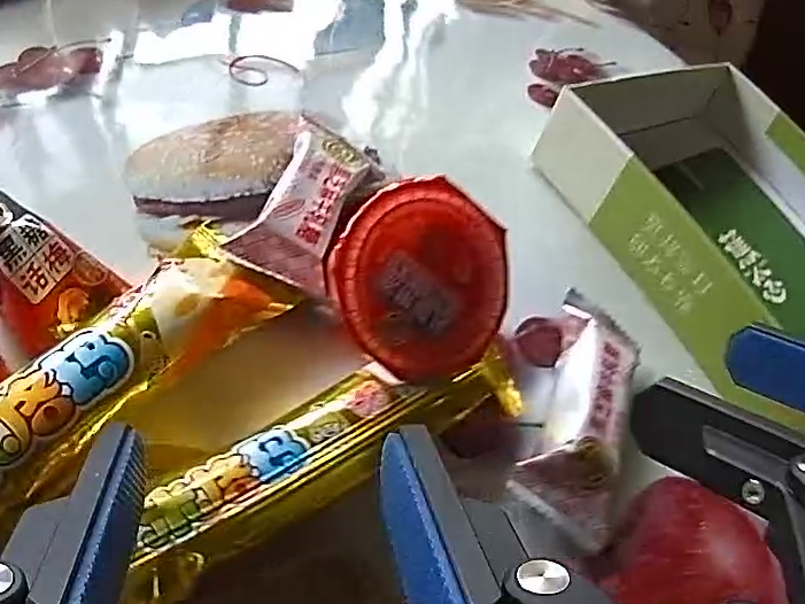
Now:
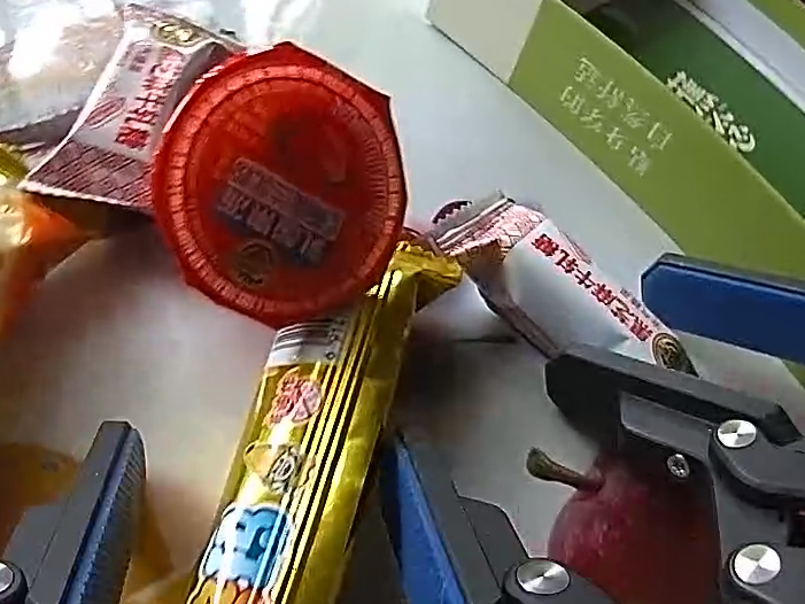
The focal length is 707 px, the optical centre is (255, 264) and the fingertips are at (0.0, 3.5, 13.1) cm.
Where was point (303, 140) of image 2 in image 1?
[443, 248]
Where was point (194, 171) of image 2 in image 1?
[364, 257]
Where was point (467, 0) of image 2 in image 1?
[566, 152]
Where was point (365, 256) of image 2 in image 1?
[472, 341]
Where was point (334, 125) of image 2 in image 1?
[466, 242]
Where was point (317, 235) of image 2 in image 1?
[441, 317]
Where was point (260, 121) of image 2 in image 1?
[415, 228]
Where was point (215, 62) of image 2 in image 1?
[372, 179]
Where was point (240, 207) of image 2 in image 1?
[393, 285]
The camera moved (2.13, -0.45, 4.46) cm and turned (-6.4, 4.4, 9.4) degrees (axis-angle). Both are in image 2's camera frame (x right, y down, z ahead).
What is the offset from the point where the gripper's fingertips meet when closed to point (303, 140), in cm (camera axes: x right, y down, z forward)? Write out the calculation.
Same point in image 1: (443, 248)
Lens distortion: too large to triangulate
Estimated depth ≈ 12.0 cm
Right of the camera = (x - centre x) · depth / focal length = (303 - 255) · 12.0 / 707 = 0.8 cm
Down from the camera = (y - centre y) · depth / focal length = (140 - 264) · 12.0 / 707 = -2.1 cm
Offset = (right, down, depth) - fingertips = (0.8, -2.1, 12.0) - (0.0, 3.5, 13.1) = (0.8, -5.6, -1.1) cm
Between the fingers? no
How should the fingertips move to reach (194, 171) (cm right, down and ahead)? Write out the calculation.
Same point in image 1: (364, 257)
Lens distortion: small
With the camera's turn undone = (364, 257) rotated by (6.4, -4.4, -9.4) degrees = (301, 165)
Shift in x = 301 - 194 = 107 px
Pixels from centre = 301 - 255 = 46 px
Depth = (focal length · move right - pixels from centre · move ahead) / shift = (707 · 2.13 - 46 · 4.46) / 107 = (1505.91 - 205.16) / 107 = 1300.75 / 107 = 12.2 cm
Right of the camera = (x - centre x) · depth / focal length = (194 - 255) · 12.2 / 707 = -1.1 cm
Down from the camera = (y - centre y) · depth / focal length = (171 - 264) · 12.2 / 707 = -1.6 cm
Offset = (right, down, depth) - fingertips = (-1.1, -1.6, 12.2) - (0.0, 3.5, 13.1) = (-1.1, -5.1, -0.9) cm
Between the fingers? no
